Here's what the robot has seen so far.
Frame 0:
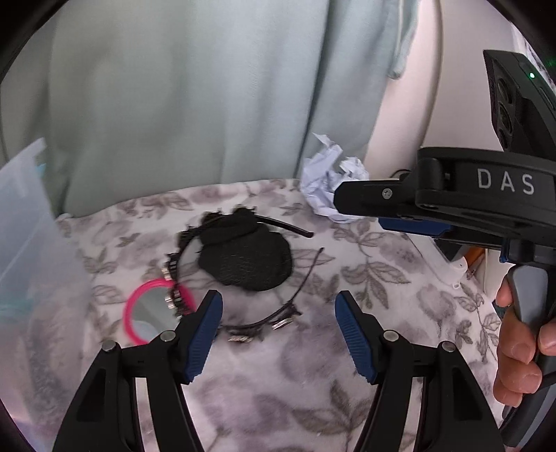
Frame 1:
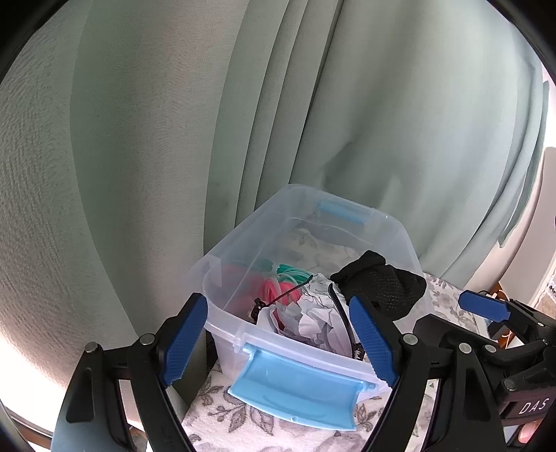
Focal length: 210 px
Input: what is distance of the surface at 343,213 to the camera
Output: About 400 millimetres
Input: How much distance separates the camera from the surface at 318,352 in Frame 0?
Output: About 155 millimetres
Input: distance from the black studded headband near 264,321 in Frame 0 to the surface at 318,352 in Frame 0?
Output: About 54 millimetres
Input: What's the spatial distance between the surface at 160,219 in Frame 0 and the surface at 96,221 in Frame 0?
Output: About 137 millimetres
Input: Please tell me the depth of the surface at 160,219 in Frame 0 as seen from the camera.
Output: About 272 millimetres
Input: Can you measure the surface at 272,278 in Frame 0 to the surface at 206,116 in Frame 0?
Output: About 223 millimetres
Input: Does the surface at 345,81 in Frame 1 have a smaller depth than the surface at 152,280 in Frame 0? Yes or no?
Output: No
